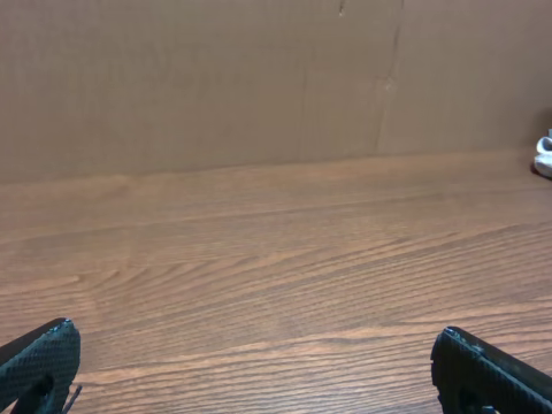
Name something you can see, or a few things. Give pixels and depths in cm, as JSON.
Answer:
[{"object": "brown cardboard wall", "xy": [235, 79], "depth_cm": 55.4}]

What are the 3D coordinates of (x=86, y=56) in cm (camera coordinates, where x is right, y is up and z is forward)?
(-25.3, 20.1, 48.5)

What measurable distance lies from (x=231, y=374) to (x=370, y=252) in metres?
0.216

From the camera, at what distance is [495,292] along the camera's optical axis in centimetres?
37.5

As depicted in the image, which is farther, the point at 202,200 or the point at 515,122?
the point at 515,122

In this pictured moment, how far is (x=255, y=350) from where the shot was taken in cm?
30.1

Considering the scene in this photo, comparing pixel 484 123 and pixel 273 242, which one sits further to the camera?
pixel 484 123

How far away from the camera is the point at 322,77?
0.587m

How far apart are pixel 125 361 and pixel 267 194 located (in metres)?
0.308

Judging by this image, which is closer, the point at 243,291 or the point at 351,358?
the point at 351,358

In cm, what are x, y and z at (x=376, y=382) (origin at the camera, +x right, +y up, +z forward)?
(7.5, -13.1, 28.1)

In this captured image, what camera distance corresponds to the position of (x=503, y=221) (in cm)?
49.8

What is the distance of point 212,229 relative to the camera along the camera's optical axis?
0.454 metres

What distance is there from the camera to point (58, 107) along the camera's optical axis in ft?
1.667

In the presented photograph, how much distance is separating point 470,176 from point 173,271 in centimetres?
50.2

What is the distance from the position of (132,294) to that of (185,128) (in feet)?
0.994

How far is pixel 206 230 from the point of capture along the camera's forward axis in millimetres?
451

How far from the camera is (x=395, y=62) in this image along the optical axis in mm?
607
